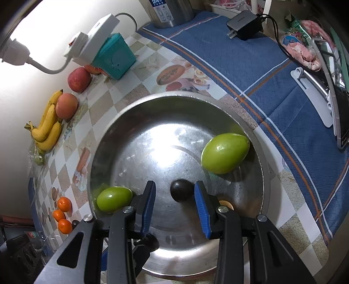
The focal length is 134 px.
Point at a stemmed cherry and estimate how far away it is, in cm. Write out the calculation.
Position in the image: (180, 190)
Opposite edges: (182, 178), (182, 202)
Apparent size = 202 - 178 = 24 px
True size ≈ 2.6 cm
Depth = focal length · true size / apparent size = 134 · 2.6 / 24 = 14.5 cm
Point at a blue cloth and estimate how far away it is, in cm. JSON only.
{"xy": [261, 65], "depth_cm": 15.2}
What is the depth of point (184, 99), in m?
0.15
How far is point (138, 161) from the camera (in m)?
0.19
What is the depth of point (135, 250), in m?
0.10
